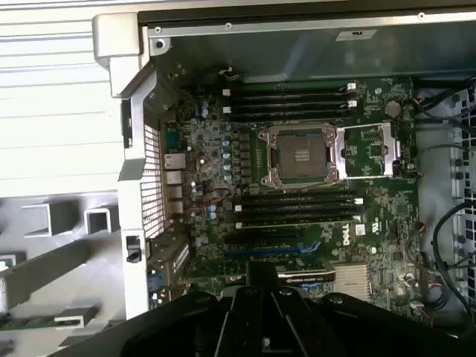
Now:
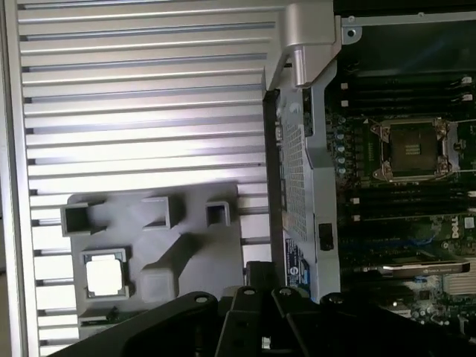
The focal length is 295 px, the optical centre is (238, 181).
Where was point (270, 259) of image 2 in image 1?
hidden
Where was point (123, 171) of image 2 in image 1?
[18, 177]
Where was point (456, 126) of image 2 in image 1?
[343, 132]
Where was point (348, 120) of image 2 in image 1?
[235, 127]
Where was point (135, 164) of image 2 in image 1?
[31, 170]
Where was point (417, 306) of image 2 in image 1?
hidden
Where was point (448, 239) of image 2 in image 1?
[339, 246]
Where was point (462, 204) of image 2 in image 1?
[348, 212]
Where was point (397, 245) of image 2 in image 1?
[283, 252]
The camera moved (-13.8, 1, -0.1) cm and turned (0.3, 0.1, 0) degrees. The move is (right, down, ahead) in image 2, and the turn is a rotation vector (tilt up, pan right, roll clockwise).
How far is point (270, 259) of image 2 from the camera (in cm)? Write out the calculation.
Same point in image 1: hidden, so can't triangulate
Depth ≈ 37.9 cm
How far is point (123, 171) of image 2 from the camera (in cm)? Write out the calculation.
Same point in image 1: (18, 177)
Lens distortion: small
Corrected for the turn = (18, 177) rotated by (-0.3, -0.1, 0) degrees = (17, 179)
Disparity in x = 17 - 123 = -106 px
Pixels from centre = 17 - 238 = -221 px
Depth = (focal length × move right - pixels from centre × move ahead) / disparity = (295 × (-13.8) - (-221) × (-0.1)) / (-106) = (-4071 - 22.1) / (-106) = -4093.1 / (-106) = 38.6 cm
